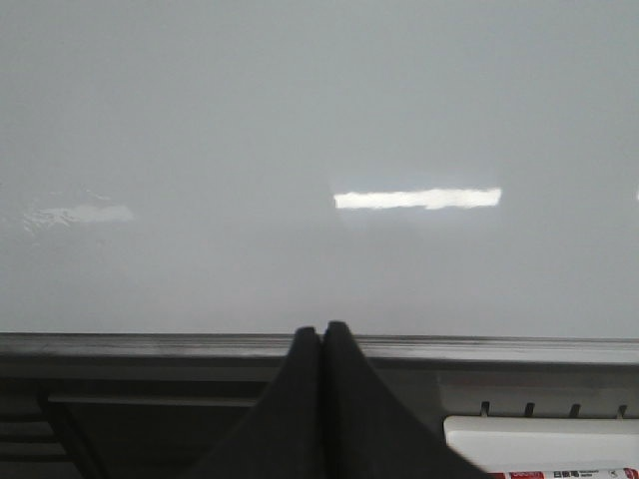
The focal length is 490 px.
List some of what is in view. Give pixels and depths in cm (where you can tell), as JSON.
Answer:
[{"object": "red label", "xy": [527, 475]}, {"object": "rail", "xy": [499, 347], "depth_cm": 36.4}]

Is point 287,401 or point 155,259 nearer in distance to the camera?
point 287,401

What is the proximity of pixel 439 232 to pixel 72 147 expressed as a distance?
11.84 inches

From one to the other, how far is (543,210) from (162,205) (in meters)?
0.29

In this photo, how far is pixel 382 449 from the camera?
6.7 cm

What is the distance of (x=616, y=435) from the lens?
452 millimetres

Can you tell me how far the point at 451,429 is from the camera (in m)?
0.47

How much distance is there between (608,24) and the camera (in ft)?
1.05

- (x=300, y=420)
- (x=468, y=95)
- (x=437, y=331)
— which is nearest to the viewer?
(x=300, y=420)

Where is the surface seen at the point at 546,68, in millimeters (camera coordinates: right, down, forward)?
(148, -107, 328)

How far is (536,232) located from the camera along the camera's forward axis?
34.8 cm

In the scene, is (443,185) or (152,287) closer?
(443,185)

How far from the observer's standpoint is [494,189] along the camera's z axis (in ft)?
1.14

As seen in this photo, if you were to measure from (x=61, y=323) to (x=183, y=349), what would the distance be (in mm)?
111

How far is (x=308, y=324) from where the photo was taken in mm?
385

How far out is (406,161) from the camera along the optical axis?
353 mm

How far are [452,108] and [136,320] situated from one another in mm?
299

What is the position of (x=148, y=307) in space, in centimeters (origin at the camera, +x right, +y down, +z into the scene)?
(-14.4, 6.5, 40.3)
